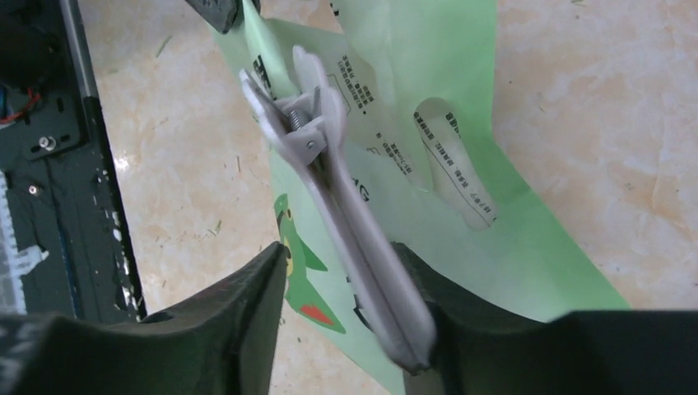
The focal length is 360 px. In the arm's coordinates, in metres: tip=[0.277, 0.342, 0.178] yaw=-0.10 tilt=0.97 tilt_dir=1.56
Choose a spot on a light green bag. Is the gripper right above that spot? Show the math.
Light green bag: at (408, 62)
Spot straight below the gripper: (367, 241)
Error right in the picture ≈ 0.030 m
Error up in the picture ≈ 0.089 m
Picture right, in the arm's axes = (cos(yaw), sin(yaw)) = (cos(-0.10), sin(-0.10)) = (0.995, -0.100)
Picture up, in the arm's axes = (-sin(yaw), cos(yaw)) = (0.100, 0.995)
Move = error right · picture right + error up · picture up = 0.030 · (0.995, -0.100) + 0.089 · (0.100, 0.995) = (0.039, 0.086) m
Goal = tip + move = (0.277, 0.342) + (0.039, 0.086) = (0.316, 0.428) m
Length of the move = √(0.039² + 0.086²) = 0.094 m
Lined up (within 0.02 m)? 0.094 ≥ 0.02, so no
